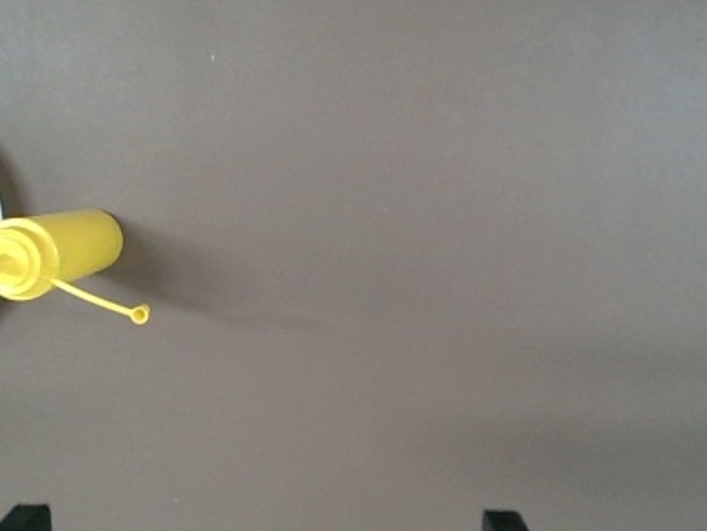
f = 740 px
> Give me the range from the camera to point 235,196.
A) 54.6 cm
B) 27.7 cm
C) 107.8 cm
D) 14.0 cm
A
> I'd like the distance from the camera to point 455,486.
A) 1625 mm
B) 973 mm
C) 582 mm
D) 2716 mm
C
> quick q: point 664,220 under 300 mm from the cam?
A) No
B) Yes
A
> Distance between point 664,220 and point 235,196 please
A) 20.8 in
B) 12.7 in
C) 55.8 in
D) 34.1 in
B
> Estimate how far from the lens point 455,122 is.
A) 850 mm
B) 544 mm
B
